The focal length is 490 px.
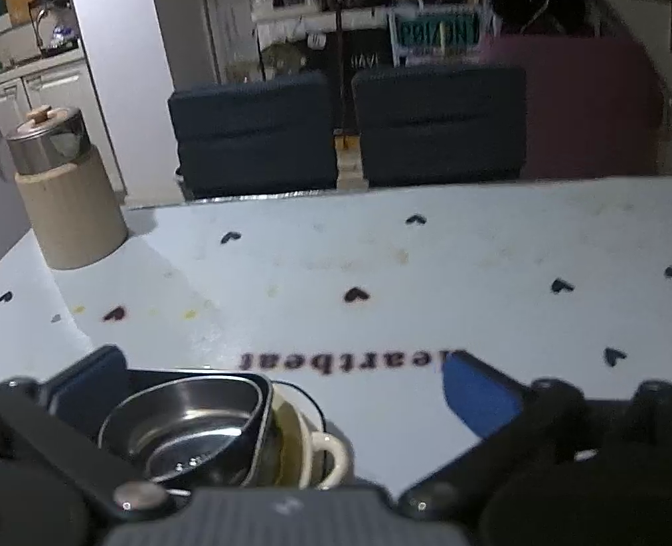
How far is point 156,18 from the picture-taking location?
1965 millimetres

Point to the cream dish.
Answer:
(329,453)

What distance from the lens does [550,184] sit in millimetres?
718

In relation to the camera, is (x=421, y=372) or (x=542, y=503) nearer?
(x=542, y=503)

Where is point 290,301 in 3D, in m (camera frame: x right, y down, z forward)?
(-0.052, 0.033, 0.563)

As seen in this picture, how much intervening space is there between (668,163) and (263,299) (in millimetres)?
2457

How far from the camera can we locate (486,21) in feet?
6.073

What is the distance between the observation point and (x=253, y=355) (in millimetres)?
499

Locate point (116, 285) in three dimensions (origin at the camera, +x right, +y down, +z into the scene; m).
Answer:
(-0.296, 0.020, 0.624)

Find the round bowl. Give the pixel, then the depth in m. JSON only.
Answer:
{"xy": [188, 433], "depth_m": 0.341}

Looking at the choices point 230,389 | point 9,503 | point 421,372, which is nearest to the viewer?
point 9,503

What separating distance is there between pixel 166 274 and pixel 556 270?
497 mm

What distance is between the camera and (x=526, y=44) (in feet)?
5.708

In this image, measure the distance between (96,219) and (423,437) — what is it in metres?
0.552

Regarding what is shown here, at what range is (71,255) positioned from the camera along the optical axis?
663mm

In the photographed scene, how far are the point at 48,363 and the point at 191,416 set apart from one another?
279 mm

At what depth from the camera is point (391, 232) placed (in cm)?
65.9

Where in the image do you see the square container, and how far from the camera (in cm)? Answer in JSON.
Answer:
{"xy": [257, 406], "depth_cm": 32.6}

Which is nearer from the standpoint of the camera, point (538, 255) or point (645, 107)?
point (538, 255)

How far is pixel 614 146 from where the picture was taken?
1934 mm
